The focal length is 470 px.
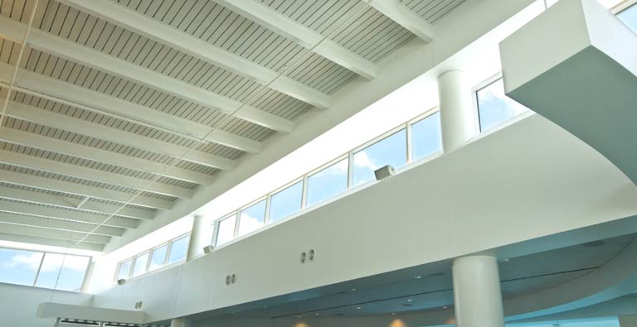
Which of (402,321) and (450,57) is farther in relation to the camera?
(402,321)

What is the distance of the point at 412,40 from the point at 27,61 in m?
7.56

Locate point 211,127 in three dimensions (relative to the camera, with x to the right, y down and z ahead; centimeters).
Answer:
(-268, -89, 1163)

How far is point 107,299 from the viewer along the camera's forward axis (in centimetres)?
1995

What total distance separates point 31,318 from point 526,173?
20303 mm

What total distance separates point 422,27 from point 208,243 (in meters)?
10.6

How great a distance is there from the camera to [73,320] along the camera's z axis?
16.1 m

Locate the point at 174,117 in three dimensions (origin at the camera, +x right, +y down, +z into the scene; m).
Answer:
(-3.46, -1.10, 11.22)

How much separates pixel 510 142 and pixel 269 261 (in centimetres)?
641

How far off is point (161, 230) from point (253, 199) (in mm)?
4937

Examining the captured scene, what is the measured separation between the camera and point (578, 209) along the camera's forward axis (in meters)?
5.33

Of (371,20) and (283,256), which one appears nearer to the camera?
(371,20)

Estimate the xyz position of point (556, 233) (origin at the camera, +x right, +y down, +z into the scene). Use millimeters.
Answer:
(2779, 812, 5441)

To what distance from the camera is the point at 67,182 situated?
15039 millimetres

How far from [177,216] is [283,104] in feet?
23.4

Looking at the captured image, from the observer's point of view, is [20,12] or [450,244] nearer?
[450,244]

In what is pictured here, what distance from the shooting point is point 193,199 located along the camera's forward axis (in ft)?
50.4

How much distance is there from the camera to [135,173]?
14602 mm

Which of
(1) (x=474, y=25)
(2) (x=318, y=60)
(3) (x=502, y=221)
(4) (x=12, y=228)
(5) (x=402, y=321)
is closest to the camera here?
(3) (x=502, y=221)

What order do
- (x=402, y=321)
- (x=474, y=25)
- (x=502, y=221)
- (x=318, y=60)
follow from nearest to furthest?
(x=502, y=221), (x=474, y=25), (x=318, y=60), (x=402, y=321)

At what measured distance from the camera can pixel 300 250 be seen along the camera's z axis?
388 inches

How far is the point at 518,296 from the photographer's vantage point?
1021 centimetres

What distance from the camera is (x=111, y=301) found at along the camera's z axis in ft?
64.2
